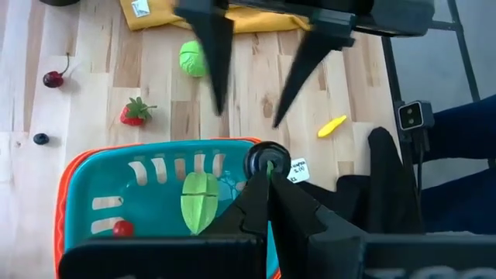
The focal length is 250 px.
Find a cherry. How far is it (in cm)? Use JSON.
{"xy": [53, 77], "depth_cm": 33.5}
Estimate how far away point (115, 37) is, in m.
0.38
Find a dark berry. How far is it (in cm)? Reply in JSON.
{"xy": [41, 138], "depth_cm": 32.4}
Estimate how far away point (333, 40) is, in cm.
17.6
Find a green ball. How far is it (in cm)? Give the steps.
Position in the image: (194, 57)
Edge pixels: (188, 41), (195, 76)
Size in the image = sqrt((195 - 188)^2 + (76 - 41)^2) = 36 px
True size: about 5.2 cm
Depth = focal length * true size / size in the image = 250 * 5.2 / 36 = 36.1 cm
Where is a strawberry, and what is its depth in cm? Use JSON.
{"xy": [133, 112], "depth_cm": 33.3}
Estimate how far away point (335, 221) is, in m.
0.07
